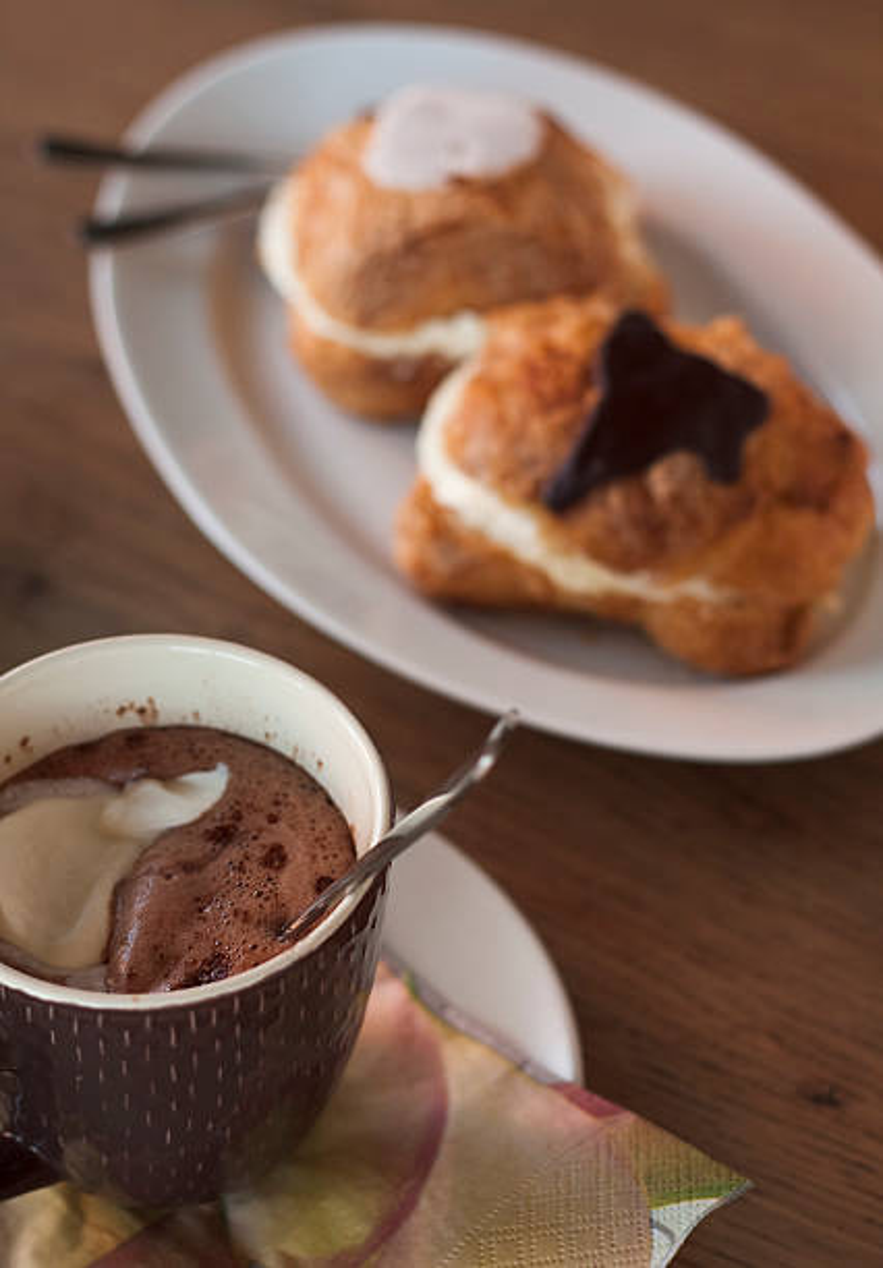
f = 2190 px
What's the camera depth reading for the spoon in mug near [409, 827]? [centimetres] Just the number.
42.2

